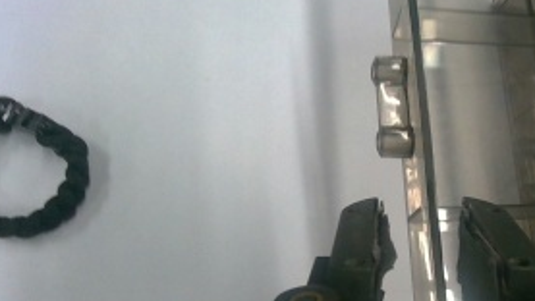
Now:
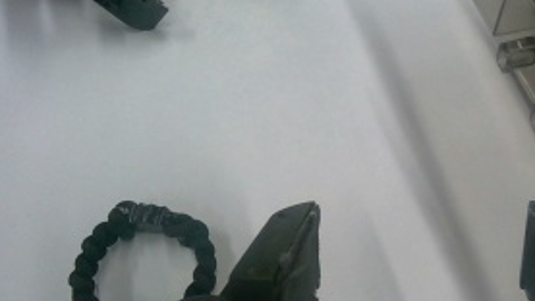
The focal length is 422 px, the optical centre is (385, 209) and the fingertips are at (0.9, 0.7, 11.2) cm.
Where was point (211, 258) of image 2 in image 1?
[82, 175]
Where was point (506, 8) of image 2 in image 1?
[402, 19]
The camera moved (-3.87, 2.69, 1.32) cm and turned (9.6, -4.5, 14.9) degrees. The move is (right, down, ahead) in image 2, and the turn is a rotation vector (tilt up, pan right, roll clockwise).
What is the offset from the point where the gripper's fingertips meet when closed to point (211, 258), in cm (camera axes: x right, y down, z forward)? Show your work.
Match in image 1: (82, 175)
Lens distortion: small
Without the rotation = (82, 175) rotated by (-9.6, 4.5, -14.9) degrees = (136, 317)
Shift in x = 136 - 211 = -75 px
Pixels from centre = 136 - 385 = -249 px
Depth = (focal length * move right - pixels from centre * move ahead) / shift = (422 * (-3.87) - (-249) * 1.32) / (-75) = (-1633.14 - (-328.68)) / (-75) = -1304.46 / (-75) = 17.4 cm
Right of the camera = (x - centre x) * depth / focal length = (211 - 385) * 17.4 / 422 = -7.2 cm
Down from the camera = (y - centre y) * depth / focal length = (258 - 209) * 17.4 / 422 = 2.0 cm
From the fingertips = (right, down, depth) - fingertips = (-7.2, 2.0, 17.4) - (0.9, 0.7, 11.2) = (-8.1, 1.3, 6.2) cm
Between the fingers? no
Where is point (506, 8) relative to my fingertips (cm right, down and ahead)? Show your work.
Match in image 1: (402, 19)
Lens distortion: small
Without the rotation = (402, 19) rotated by (-9.6, 4.5, -14.9) degrees = (395, 96)
Shift in x = 395 - 506 = -111 px
Pixels from centre = 395 - 385 = 10 px
Depth = (focal length * move right - pixels from centre * move ahead) / shift = (422 * (-3.87) - 10 * 1.32) / (-111) = (-1633.14 - 13.2) / (-111) = -1646.34 / (-111) = 14.8 cm
Right of the camera = (x - centre x) * depth / focal length = (506 - 385) * 14.8 / 422 = 4.2 cm
Down from the camera = (y - centre y) * depth / focal length = (8 - 209) * 14.8 / 422 = -7.0 cm
From the fingertips = (right, down, depth) - fingertips = (4.2, -7.0, 14.8) - (0.9, 0.7, 11.2) = (3.3, -7.7, 3.6) cm
Between the fingers? no
